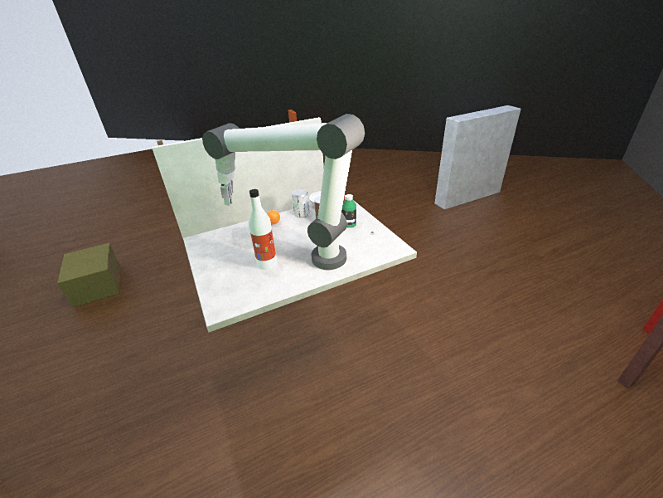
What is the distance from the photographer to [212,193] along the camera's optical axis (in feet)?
5.834

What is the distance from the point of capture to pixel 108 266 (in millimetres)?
2467

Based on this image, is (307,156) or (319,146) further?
(307,156)

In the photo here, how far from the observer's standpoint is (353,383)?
1865 mm

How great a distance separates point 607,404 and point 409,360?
94.4 cm

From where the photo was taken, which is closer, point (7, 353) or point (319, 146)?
point (319, 146)

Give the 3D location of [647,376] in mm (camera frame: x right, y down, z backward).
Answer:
(1633, 657, -1828)

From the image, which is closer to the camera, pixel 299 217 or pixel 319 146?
pixel 319 146

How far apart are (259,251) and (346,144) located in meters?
0.506

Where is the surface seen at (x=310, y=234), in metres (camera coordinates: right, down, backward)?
(-0.074, -0.051, -1.245)

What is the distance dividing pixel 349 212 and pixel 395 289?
1.126 meters

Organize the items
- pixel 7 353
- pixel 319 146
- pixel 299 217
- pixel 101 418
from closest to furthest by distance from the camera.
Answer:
pixel 319 146 → pixel 299 217 → pixel 101 418 → pixel 7 353

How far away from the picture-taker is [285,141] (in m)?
1.107

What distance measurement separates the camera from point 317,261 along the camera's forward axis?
50.58 inches

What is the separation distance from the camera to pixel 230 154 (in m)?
1.311

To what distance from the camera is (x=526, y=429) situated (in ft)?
5.359

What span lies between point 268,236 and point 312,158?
82.9cm

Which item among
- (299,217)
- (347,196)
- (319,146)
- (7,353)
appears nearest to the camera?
(319,146)

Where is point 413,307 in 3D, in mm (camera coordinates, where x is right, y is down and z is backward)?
(537, 380, -2303)

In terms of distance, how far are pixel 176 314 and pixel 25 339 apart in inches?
35.90

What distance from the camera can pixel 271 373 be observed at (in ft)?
6.355

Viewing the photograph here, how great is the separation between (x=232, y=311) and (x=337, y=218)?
461 millimetres

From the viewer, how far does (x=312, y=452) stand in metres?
1.590
